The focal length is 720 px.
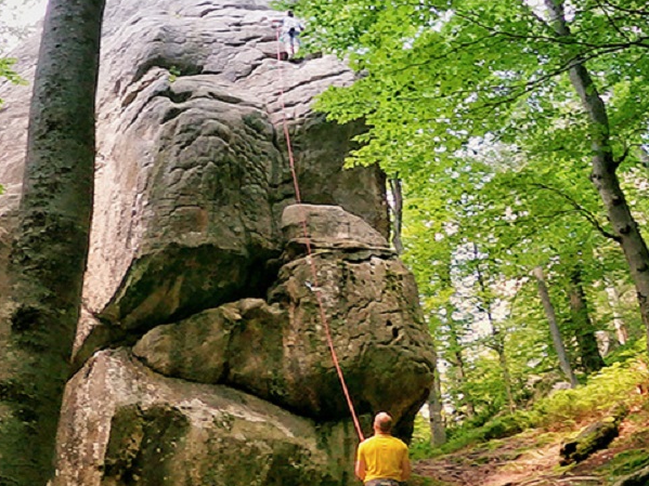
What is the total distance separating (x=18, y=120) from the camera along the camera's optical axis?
16.1 m

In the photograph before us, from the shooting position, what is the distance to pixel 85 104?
2517mm

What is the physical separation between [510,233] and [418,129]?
236 cm

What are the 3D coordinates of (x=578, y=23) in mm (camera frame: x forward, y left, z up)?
(7982, -2669, 2404)

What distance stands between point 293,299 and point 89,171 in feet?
34.7

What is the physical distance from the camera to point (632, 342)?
22.0 m

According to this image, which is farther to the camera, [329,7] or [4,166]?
[4,166]

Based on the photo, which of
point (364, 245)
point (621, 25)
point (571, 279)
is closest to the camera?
point (621, 25)

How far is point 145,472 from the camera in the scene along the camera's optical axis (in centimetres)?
1068

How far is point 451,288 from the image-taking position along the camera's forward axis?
64.7 feet

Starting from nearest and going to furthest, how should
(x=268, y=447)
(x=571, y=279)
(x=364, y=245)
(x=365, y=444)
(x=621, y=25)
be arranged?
1. (x=621, y=25)
2. (x=365, y=444)
3. (x=268, y=447)
4. (x=364, y=245)
5. (x=571, y=279)

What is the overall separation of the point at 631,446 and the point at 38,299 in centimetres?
1150

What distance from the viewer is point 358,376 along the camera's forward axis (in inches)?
496

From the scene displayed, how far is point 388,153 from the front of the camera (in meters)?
8.99

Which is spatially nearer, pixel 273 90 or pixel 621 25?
pixel 621 25

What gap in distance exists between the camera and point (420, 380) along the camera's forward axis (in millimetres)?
13009

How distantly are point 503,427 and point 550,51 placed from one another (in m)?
12.6

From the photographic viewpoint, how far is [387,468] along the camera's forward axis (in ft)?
30.6

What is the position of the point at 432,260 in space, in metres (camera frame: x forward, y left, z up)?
(15.13, -2.06, -0.26)

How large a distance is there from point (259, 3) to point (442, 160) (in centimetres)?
1137

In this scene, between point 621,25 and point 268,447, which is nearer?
point 621,25

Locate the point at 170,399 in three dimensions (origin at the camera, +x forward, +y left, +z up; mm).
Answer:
(11250, 2435, -2376)

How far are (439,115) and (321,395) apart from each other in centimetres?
610
